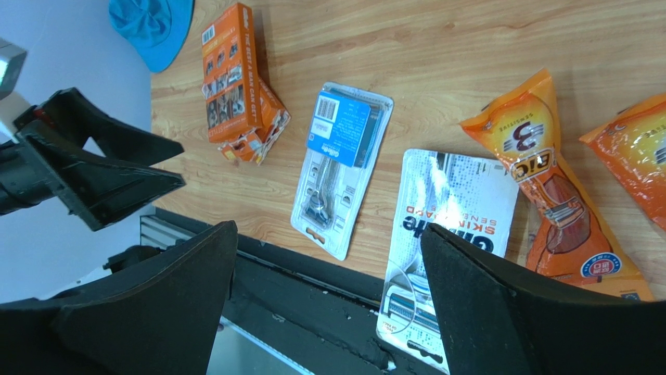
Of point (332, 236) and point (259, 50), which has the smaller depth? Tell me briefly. That would be point (332, 236).
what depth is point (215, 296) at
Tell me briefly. Roughly 4.8 inches from the viewpoint.
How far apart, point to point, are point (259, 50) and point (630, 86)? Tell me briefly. approx 17.0 inches
